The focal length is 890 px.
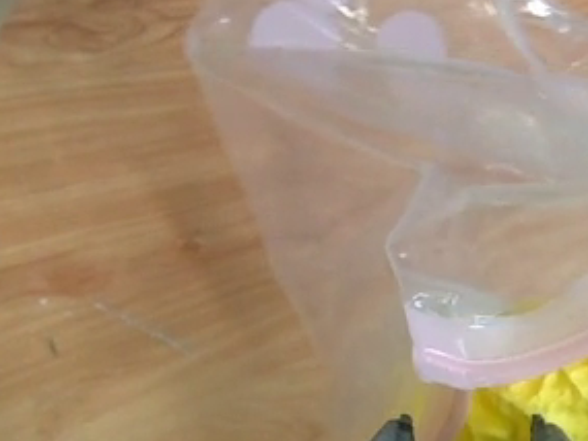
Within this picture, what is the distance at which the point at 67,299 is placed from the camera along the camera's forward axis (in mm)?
342

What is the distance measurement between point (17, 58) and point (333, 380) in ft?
0.57

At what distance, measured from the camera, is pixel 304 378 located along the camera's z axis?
0.37 meters

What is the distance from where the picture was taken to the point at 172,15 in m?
0.43

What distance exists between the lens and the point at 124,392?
33.5 centimetres

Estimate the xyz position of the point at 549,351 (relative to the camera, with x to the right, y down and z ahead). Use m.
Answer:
(0.042, 0.021, 0.142)

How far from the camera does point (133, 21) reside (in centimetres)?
41.9

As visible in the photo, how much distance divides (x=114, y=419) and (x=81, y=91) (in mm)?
136

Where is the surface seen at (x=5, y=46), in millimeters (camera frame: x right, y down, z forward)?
(-107, -65, 381)

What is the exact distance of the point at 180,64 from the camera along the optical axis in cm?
42.1

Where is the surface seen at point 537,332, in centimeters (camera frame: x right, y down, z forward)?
(4.1, 1.9, 14.5)

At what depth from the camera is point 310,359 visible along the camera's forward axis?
380 millimetres

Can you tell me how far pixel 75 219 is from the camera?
14.14 inches

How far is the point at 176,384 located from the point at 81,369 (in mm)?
34

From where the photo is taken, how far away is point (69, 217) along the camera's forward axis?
35.8 cm
